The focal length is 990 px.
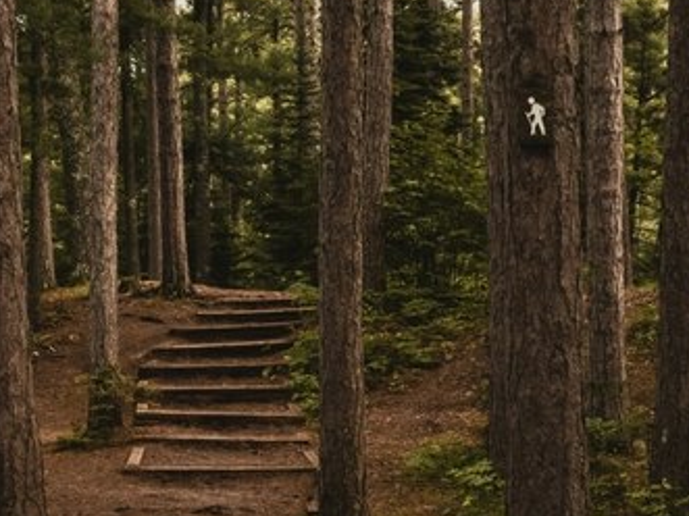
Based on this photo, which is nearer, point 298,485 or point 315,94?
point 298,485

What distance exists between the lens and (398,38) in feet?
76.2

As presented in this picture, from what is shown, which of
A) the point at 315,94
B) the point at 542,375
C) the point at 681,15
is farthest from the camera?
the point at 315,94

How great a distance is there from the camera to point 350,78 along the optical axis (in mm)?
8088

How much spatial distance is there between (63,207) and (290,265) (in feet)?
35.4

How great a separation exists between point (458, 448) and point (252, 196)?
1783 centimetres

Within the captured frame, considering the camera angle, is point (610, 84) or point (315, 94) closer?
point (610, 84)

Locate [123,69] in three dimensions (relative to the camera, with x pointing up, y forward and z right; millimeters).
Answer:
(4376, 22541, -5111)

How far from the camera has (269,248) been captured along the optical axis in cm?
2353

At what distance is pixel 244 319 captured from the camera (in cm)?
1806

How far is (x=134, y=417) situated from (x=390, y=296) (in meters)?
5.53

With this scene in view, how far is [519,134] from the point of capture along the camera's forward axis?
514 cm

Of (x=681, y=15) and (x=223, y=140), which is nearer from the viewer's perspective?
(x=681, y=15)

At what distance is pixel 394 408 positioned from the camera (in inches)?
575

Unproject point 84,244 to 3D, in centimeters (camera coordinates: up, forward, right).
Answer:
(31, 2292, -613)

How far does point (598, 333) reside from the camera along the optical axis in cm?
1065

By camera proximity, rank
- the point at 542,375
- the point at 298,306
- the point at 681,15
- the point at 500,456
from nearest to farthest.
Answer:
the point at 542,375 → the point at 681,15 → the point at 500,456 → the point at 298,306

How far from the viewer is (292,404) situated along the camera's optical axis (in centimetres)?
1462

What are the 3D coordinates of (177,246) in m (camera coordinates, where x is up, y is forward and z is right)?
(0.22, 18.80, -3.19)

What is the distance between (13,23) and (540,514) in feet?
16.1

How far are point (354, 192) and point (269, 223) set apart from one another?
1568 centimetres

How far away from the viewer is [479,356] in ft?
52.0

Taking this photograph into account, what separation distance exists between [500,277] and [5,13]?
4021 millimetres
